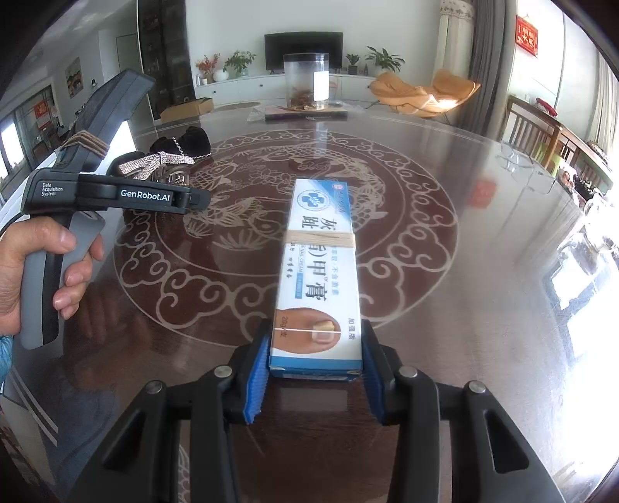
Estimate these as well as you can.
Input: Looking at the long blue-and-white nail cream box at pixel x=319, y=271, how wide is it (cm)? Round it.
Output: 4 centimetres
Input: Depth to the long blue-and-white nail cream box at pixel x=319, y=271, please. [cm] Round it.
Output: 12 centimetres
